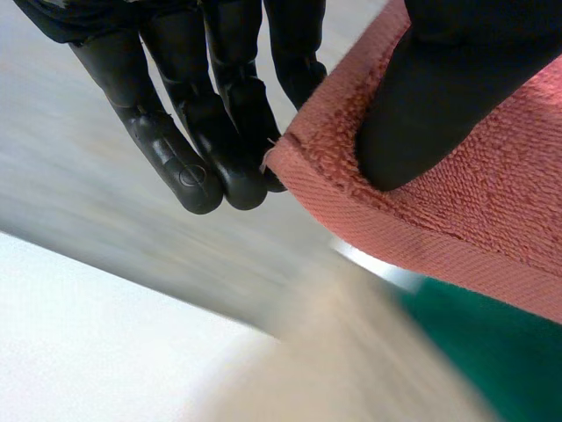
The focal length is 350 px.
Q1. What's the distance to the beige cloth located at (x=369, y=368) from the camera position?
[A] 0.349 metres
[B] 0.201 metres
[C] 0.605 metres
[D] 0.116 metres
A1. [B] 0.201 metres

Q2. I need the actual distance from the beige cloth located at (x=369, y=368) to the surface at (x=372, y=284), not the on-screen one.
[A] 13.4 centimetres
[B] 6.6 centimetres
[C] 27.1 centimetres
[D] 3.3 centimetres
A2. [B] 6.6 centimetres

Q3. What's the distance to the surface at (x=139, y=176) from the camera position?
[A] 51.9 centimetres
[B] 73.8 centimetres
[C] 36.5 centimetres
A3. [A] 51.9 centimetres

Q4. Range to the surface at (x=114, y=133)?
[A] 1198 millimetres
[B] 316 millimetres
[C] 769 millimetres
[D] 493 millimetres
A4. [D] 493 millimetres

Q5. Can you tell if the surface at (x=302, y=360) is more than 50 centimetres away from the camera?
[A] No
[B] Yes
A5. [A] No

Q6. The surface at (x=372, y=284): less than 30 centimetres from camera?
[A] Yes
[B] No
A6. [A] Yes

